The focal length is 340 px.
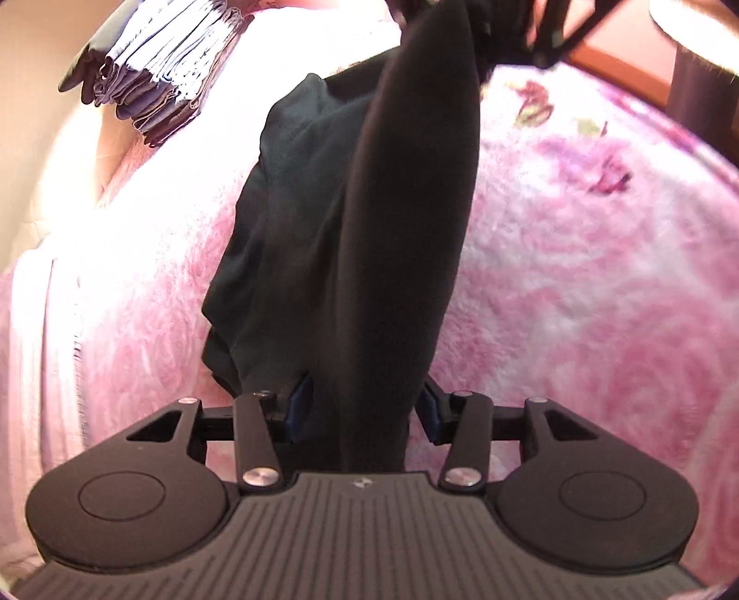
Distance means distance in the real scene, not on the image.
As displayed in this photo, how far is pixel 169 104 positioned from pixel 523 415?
2.796ft

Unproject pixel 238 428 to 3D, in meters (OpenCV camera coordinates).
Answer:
(-0.034, 0.033, 0.083)

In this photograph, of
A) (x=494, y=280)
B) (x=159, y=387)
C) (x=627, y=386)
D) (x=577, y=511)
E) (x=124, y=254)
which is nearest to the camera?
(x=577, y=511)

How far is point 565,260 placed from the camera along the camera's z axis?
7.19 inches

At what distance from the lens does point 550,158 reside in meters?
0.198

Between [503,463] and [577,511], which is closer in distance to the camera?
[577,511]

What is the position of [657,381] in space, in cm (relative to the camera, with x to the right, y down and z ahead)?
(15.9, 4.3, 13.5)

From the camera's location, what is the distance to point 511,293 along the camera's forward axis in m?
0.195

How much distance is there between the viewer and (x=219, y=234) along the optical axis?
0.394m

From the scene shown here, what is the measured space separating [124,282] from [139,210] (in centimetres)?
17.5

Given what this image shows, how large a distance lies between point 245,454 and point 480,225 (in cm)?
19.4

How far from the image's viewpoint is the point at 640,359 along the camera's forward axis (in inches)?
5.68

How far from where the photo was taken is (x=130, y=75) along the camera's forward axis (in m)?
0.460

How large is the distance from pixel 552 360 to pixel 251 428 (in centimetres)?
16.2

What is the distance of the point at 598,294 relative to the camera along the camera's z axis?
167 millimetres

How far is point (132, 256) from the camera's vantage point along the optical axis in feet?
1.736

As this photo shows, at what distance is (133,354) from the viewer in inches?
16.99

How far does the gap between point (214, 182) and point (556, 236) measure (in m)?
0.442

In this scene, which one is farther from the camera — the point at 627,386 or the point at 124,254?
the point at 124,254

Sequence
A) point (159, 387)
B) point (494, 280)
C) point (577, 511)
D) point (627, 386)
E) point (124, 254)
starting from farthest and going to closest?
point (124, 254) → point (159, 387) → point (494, 280) → point (627, 386) → point (577, 511)

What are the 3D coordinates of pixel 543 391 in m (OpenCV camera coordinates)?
(0.099, 0.049, 0.171)

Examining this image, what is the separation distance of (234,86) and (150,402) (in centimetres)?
57.7
